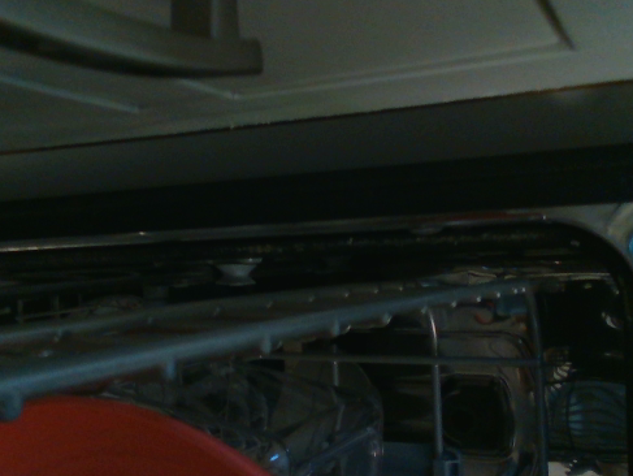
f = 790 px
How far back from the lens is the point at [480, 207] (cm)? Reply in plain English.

It's roughly 37.1 centimetres from the lens.

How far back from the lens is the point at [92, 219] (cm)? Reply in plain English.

It's roughly 45.5 centimetres from the lens.

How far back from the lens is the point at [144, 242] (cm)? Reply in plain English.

It's roughly 44.6 centimetres from the lens.

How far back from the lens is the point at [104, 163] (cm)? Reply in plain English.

It's roughly 44.6 centimetres from the lens.

